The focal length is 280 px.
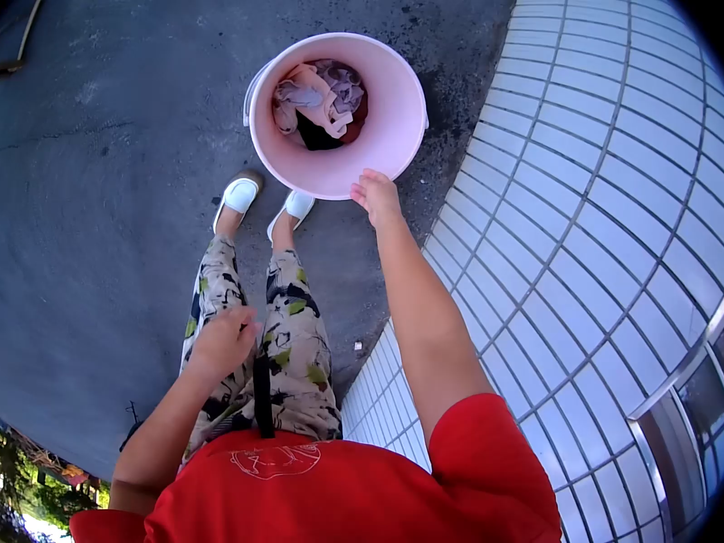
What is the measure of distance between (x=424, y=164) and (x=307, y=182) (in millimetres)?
531

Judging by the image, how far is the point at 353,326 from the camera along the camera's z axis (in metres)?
1.33

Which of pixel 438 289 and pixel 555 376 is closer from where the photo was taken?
pixel 438 289

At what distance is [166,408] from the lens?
0.778 ft

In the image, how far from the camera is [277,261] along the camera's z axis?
748 millimetres

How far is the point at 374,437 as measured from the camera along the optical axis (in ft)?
4.55

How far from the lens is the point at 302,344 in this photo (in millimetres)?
569

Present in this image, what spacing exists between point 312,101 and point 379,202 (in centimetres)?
34.4

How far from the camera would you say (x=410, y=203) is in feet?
3.29

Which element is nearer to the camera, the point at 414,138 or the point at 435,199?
the point at 414,138

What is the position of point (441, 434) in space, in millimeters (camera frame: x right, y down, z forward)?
(76, 149, 219)

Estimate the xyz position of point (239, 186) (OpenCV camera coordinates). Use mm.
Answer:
(-362, -257, 755)

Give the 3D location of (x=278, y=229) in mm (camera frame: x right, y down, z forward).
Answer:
(-250, -129, 818)

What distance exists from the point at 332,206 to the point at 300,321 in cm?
47.9

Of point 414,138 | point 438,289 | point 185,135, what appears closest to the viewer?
point 438,289

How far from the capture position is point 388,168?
1.993ft

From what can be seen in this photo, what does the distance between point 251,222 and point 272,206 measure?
0.304 feet

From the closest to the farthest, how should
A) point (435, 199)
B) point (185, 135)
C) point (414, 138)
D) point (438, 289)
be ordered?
point (438, 289) < point (414, 138) < point (185, 135) < point (435, 199)

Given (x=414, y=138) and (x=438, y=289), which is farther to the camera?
(x=414, y=138)

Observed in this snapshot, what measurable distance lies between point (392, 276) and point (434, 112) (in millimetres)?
703

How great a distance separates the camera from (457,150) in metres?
0.90

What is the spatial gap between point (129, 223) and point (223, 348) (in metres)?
0.84

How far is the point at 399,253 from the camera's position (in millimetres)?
397
